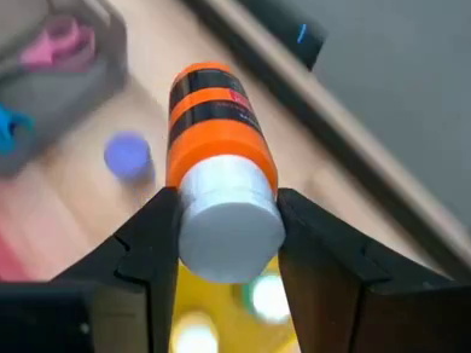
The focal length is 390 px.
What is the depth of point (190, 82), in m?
0.15
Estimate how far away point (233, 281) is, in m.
0.10
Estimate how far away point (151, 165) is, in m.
0.30
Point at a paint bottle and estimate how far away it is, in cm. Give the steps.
Pixel: (221, 169)
Opposite edges: (166, 179), (274, 165)
Apparent size = √((274 − 166)² + (179 − 165)²) = 109 px
Physical size ≈ 3.1 cm
Depth = focal length × physical size ÷ apparent size = 390 × 3.1 ÷ 109 = 11.1 cm
